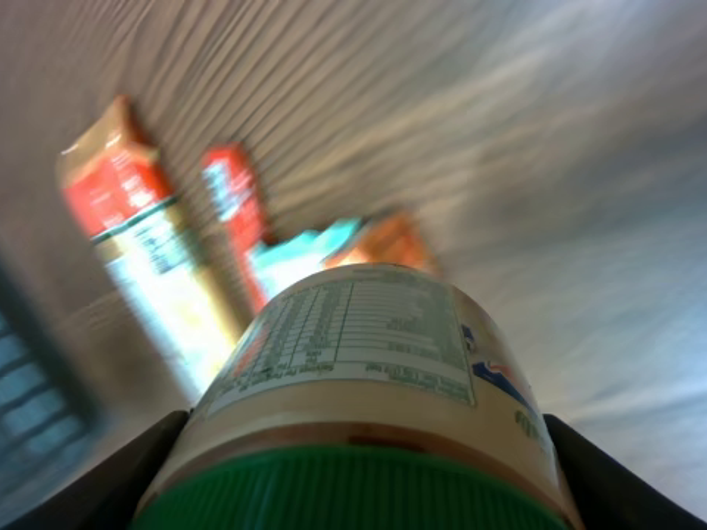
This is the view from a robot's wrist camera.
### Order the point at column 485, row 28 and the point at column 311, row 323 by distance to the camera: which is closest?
the point at column 311, row 323

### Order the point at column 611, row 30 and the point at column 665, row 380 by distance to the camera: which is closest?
the point at column 611, row 30

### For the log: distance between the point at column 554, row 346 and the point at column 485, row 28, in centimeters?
14.7cm

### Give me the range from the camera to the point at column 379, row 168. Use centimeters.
23.8cm

